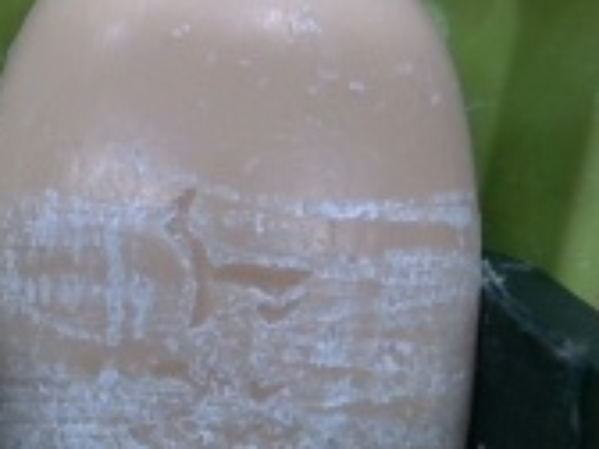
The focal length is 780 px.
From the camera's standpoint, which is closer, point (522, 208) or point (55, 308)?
point (55, 308)

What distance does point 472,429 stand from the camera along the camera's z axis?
0.089 meters

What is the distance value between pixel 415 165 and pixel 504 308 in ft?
0.061

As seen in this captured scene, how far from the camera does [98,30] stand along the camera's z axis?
71 mm

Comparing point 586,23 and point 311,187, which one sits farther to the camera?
point 586,23

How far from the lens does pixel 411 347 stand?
77 mm

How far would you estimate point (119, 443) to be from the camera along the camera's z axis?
7.2cm

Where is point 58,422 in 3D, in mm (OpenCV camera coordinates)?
(-23, 19, 72)

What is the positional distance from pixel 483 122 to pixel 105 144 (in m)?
0.074

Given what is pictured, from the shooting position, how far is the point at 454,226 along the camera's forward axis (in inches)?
3.10

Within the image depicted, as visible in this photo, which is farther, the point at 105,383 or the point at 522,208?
the point at 522,208

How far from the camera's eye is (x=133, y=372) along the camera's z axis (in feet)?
0.233

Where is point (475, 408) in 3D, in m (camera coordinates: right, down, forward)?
(0.019, 0.020, 0.089)

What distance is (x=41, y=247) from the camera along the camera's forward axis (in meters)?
0.069

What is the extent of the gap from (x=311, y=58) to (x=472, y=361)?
36 mm

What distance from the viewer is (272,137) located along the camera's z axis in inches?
2.79

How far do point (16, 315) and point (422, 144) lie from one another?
4.2cm

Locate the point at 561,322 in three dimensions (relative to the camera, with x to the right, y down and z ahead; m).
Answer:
(0.025, 0.010, 0.081)

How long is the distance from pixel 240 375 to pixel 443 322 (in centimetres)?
2.1

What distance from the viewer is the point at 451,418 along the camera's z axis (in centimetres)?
8.2

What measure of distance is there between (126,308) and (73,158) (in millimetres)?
15
